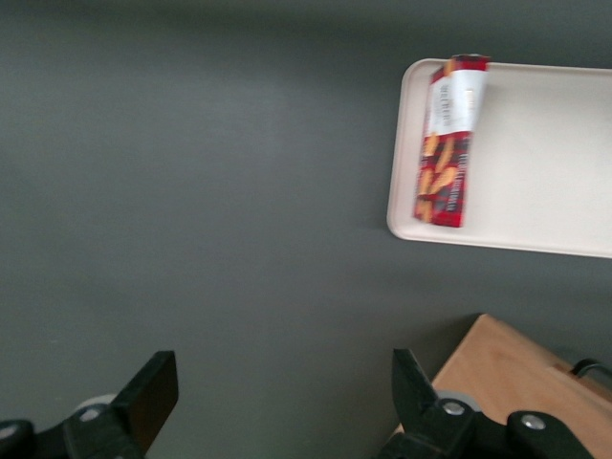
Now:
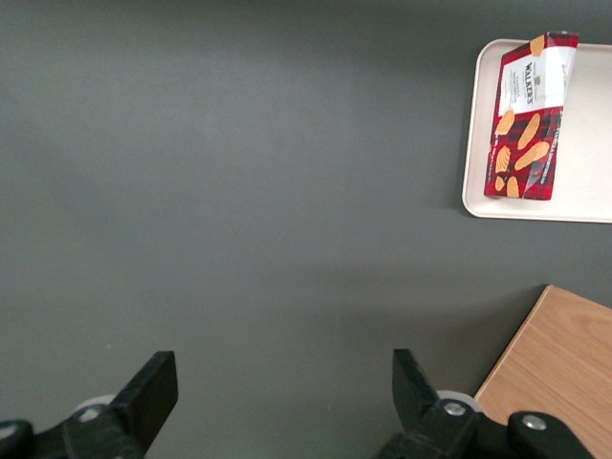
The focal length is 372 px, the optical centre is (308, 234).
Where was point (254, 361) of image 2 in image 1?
[185, 367]
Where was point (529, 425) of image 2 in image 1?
on the gripper
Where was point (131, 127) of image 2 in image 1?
[74, 140]
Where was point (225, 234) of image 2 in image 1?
[158, 243]
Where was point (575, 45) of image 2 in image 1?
[485, 68]
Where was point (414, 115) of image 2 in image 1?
[340, 133]
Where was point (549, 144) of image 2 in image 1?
[455, 170]
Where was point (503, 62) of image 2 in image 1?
[430, 82]
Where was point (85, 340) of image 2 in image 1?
[34, 334]
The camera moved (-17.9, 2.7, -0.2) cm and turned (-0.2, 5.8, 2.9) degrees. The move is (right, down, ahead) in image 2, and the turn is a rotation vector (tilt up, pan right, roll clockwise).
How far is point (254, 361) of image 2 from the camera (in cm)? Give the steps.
Match in image 1: (185, 367)
Lens distortion: small
Without the rotation = (185, 367) rotated by (0.2, -5.8, -2.9) degrees = (149, 378)
Parallax in x = 149 - 254 = -105 px
Pixels from centre = 149 - 308 = -159 px
Depth = (focal length × move right - pixels from centre × move ahead) / parallax = (372 × (-17.9) - (-159) × (-0.2)) / (-105) = (-6658.8 - 31.8) / (-105) = -6690.6 / (-105) = 63.7 cm
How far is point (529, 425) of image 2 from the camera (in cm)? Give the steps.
Match in image 1: it moves with the camera, so can't triangulate
Estimated depth ≈ 9.4 cm
